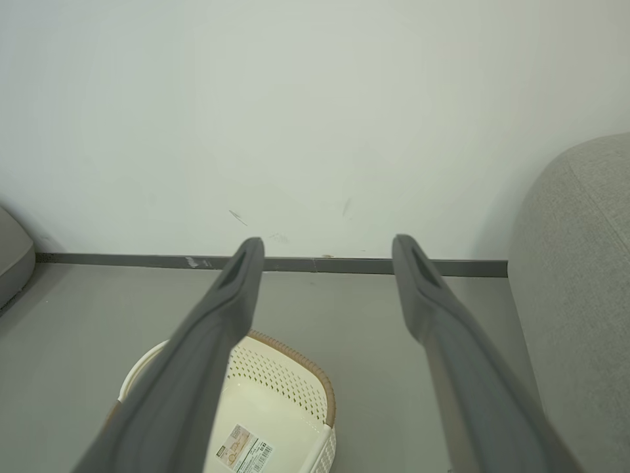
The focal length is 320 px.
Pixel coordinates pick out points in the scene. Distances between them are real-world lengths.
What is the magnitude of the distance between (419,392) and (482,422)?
0.51 meters

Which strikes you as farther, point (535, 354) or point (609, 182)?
point (535, 354)

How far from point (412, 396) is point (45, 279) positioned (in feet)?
3.69

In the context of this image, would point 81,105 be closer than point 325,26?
No

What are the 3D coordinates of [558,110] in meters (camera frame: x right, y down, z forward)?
(0.318, -0.164, 0.416)

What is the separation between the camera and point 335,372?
562 mm

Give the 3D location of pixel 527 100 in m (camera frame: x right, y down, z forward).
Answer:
(0.278, -0.177, 0.419)

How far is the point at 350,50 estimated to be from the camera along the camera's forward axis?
43.4 cm

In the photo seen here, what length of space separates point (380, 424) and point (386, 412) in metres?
0.02

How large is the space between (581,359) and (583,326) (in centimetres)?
2.7

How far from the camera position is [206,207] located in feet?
2.32

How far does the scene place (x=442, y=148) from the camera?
49.1cm

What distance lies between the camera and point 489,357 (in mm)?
64

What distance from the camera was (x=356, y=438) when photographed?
47.2cm

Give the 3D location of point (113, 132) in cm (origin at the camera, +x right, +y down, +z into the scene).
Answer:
(-40.2, -20.8, 63.3)

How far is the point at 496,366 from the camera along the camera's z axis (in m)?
0.06

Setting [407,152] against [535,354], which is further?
[407,152]

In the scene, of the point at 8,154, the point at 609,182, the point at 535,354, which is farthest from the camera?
the point at 8,154

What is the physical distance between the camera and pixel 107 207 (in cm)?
79.6

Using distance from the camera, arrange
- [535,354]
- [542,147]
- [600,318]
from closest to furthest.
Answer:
[600,318] < [535,354] < [542,147]

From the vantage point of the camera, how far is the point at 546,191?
1.263 feet

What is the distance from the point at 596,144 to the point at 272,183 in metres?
0.48

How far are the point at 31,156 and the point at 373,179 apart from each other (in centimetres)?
80.8
